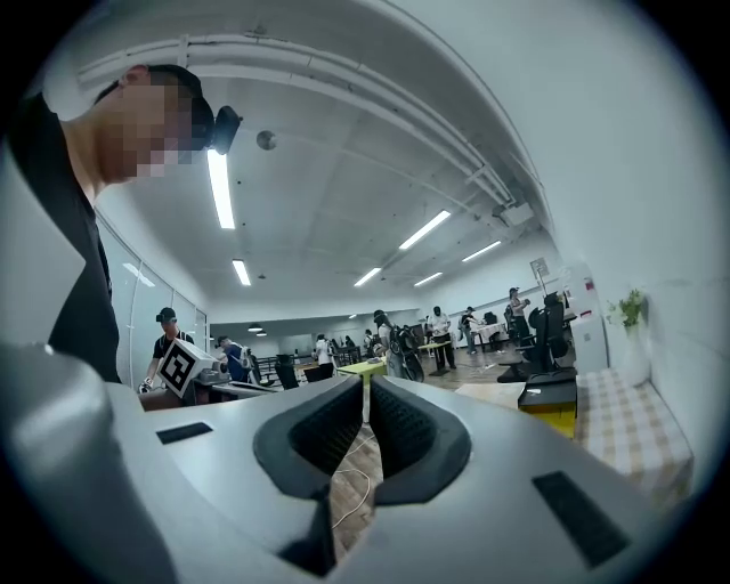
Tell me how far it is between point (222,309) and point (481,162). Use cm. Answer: 640.0 cm
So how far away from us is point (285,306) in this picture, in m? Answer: 4.978 m
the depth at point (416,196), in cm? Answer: 317.2 cm
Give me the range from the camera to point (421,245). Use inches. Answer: 193.1 in
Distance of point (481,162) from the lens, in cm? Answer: 152.9 cm
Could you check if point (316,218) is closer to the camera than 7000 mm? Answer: yes
